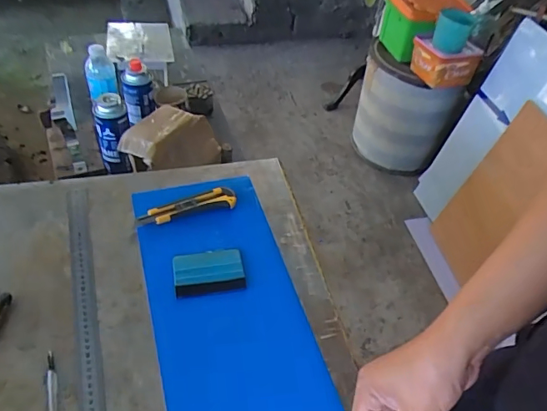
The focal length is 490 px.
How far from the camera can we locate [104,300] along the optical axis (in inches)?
25.87

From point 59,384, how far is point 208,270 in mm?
229

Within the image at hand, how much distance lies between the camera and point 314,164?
6.573ft

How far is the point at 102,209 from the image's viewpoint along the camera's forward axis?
774mm

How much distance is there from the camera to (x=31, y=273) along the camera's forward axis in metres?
0.679

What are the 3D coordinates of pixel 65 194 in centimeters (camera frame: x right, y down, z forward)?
(-33.6, -1.8, 79.7)

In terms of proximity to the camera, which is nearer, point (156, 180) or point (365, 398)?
point (365, 398)

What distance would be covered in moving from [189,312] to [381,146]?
4.572 feet

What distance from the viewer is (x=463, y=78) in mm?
1699

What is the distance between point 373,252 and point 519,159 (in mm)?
561

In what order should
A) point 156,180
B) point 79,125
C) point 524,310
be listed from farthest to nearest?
point 79,125 > point 156,180 > point 524,310

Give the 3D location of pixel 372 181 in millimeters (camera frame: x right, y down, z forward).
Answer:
(402, -97, 1963)

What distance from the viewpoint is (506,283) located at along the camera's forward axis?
0.403m

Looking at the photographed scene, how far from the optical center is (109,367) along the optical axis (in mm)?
600

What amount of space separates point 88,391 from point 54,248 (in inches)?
8.86

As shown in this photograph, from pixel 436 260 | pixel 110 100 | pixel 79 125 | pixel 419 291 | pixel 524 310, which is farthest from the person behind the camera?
pixel 436 260

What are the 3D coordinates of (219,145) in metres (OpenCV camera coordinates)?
(-0.118, -0.132, 1.072)

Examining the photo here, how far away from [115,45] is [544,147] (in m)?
1.296

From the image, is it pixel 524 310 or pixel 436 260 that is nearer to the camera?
pixel 524 310

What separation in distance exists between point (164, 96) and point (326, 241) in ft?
2.746

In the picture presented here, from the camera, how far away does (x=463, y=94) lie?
180.9 cm

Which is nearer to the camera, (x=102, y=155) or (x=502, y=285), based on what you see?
(x=502, y=285)

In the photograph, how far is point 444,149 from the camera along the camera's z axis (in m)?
1.833
